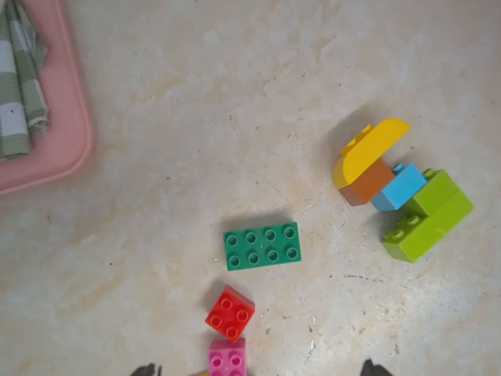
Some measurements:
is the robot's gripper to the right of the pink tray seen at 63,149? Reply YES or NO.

YES

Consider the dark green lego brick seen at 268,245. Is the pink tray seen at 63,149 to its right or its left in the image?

left

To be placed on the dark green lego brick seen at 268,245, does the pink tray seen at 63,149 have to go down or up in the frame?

down

